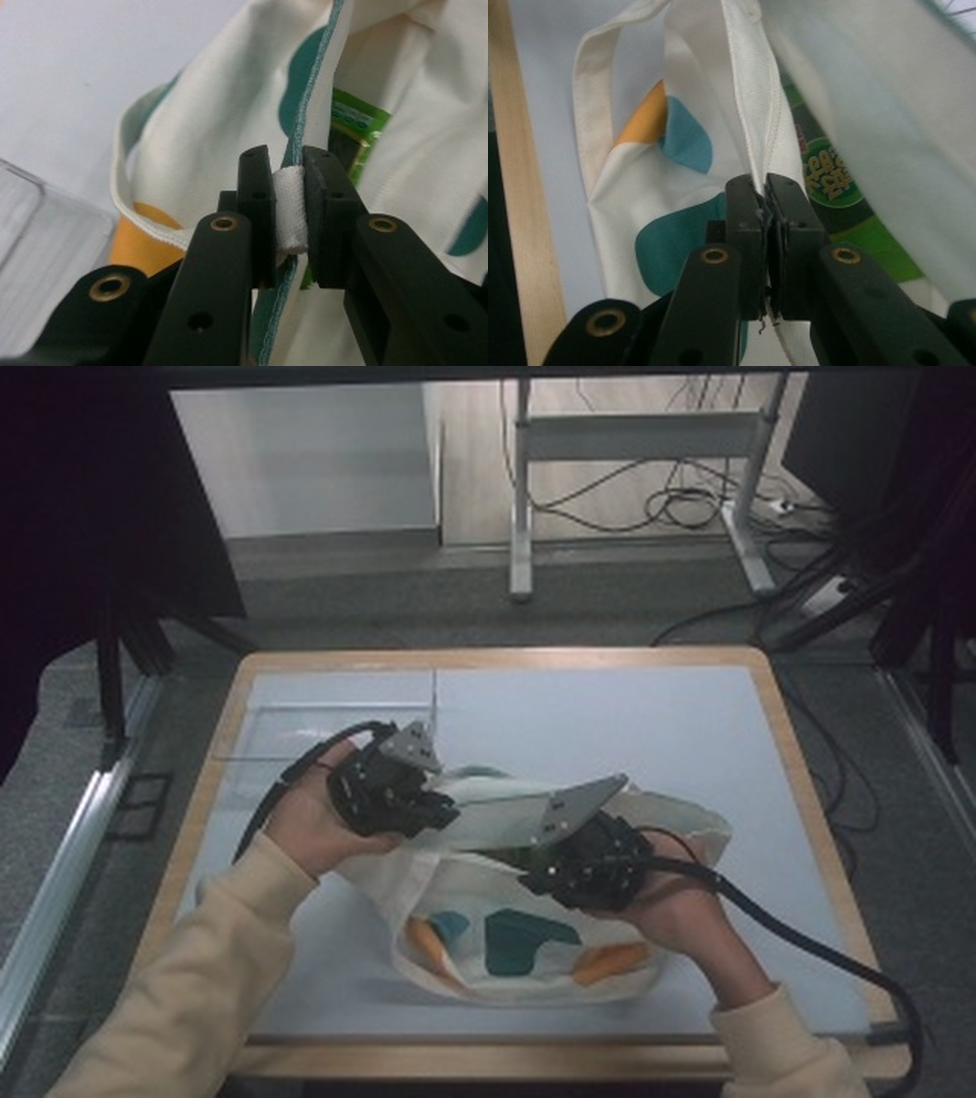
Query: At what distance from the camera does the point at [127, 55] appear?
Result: 29.3 centimeters
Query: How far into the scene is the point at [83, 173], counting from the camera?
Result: 26.3 centimeters
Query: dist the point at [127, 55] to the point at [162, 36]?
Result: 3.5 centimeters
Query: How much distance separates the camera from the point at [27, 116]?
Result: 28.4 centimeters
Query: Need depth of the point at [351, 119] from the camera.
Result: 22.7 centimeters
